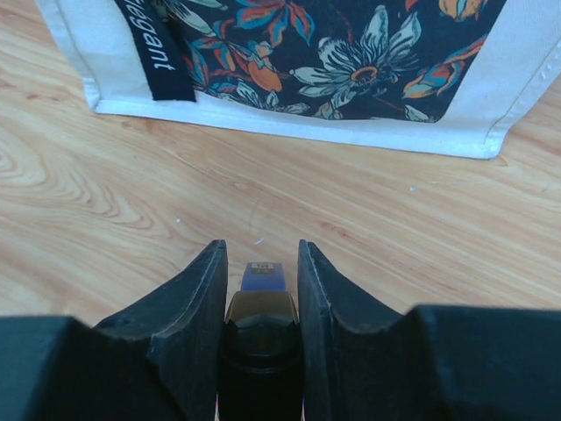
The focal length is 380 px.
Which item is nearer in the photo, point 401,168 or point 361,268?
point 361,268

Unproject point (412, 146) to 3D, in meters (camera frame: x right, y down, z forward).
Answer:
(0.105, -0.052, 0.308)

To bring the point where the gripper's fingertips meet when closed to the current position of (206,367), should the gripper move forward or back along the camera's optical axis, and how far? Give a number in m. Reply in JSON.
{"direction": "back", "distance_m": 0.054}

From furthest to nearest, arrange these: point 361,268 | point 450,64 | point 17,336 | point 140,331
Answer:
point 361,268 → point 450,64 → point 140,331 → point 17,336

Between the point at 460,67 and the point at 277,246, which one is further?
the point at 277,246

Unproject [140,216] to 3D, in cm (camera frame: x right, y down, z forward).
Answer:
(-10.9, 0.4, 28.7)

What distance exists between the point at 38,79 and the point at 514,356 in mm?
411

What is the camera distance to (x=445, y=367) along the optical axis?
0.106 feet

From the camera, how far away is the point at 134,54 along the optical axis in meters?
0.27

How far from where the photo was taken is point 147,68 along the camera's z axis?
0.929ft

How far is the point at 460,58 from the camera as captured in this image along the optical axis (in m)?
0.23

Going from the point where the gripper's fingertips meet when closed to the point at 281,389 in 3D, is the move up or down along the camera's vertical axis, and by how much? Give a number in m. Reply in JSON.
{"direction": "down", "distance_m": 0.032}

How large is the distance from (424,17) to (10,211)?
32.1cm

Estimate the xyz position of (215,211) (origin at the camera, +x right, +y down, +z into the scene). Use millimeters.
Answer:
(-51, 1, 290)

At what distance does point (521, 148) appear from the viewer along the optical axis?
1.040ft

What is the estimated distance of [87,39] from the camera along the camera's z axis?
0.846ft

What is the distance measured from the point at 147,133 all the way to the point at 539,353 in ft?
1.06

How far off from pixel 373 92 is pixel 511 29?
8.2 centimetres

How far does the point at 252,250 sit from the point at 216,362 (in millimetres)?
170

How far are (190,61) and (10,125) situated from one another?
181 millimetres

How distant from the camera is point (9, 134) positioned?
1.021 ft

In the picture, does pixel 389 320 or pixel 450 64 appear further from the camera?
pixel 450 64

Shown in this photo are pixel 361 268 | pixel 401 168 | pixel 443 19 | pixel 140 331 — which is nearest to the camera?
pixel 140 331

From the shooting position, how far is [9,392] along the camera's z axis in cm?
2.9

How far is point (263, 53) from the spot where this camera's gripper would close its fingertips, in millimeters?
140

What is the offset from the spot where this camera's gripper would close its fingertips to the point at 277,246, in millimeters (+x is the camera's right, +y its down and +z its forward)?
(11, 10, 132)

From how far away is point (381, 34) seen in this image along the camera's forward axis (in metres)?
0.21
